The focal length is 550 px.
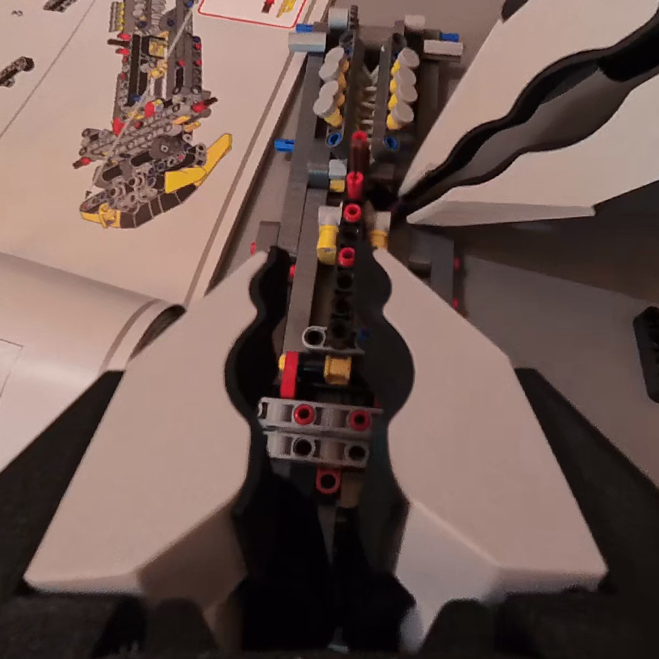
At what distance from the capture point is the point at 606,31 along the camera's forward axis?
0.452 ft

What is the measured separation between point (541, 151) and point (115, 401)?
0.433 feet

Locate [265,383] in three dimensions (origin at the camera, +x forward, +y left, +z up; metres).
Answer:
(0.107, 0.013, -0.010)

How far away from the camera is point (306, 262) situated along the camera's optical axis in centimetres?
18.4

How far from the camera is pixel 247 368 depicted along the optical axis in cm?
10.0

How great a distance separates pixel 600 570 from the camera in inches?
2.58

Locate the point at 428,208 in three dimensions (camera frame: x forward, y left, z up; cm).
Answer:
(18.4, -3.3, 4.1)

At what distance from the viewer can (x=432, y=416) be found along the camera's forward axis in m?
0.09

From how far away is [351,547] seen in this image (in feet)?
0.48

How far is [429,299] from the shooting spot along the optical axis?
114 millimetres

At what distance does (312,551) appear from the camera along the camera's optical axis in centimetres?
14.8

